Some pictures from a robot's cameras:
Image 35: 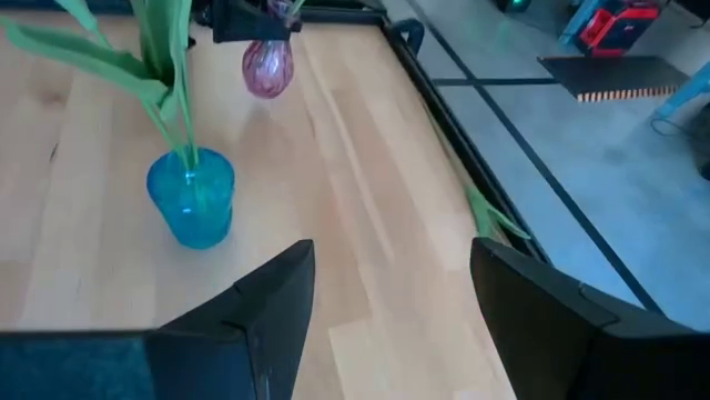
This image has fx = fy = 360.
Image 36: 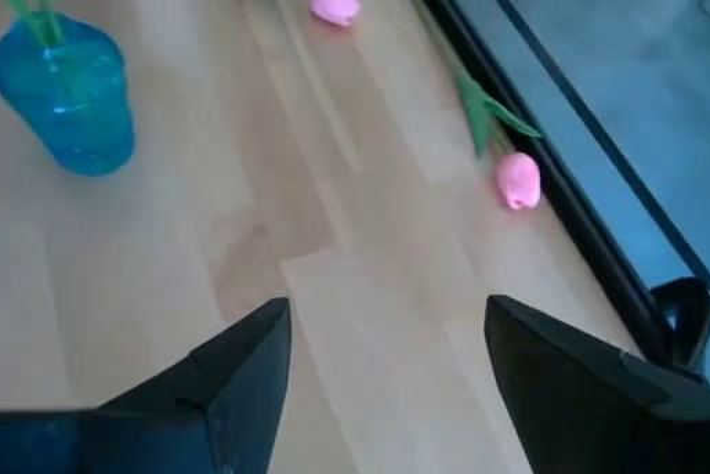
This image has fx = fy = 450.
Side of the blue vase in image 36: left.
